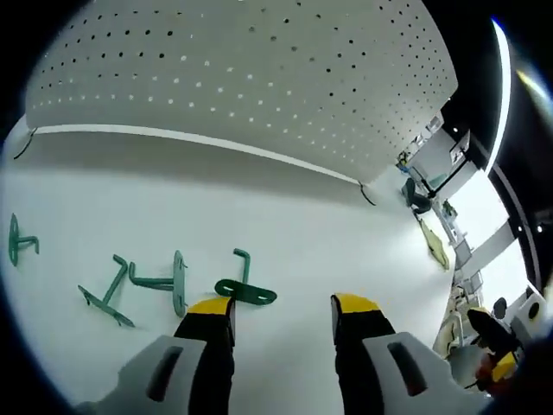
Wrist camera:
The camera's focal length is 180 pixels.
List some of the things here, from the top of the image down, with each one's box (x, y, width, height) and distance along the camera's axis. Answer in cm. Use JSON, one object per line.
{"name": "green pegboard hook", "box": [214, 248, 63, 57], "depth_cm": 11.7}
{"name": "green pegboard hook", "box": [129, 250, 59, 68], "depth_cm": 9.5}

